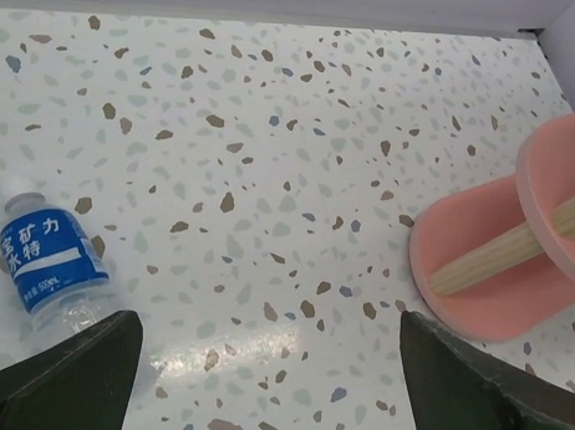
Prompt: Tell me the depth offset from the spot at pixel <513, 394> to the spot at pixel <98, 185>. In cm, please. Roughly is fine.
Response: Approximately 39 cm.

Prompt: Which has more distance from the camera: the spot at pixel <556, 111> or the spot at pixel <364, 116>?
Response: The spot at pixel <556, 111> is deeper.

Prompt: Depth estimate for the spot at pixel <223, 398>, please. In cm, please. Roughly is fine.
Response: The spot at pixel <223, 398> sits about 43 cm away.

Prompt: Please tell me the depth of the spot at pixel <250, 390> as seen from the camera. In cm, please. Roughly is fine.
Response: It's 44 cm away.

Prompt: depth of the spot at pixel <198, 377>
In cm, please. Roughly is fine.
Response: It's roughly 43 cm from the lens.

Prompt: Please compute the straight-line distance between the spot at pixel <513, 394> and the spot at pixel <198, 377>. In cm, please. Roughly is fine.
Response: About 38 cm apart.

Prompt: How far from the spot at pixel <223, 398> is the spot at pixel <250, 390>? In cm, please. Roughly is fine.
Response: Around 3 cm.

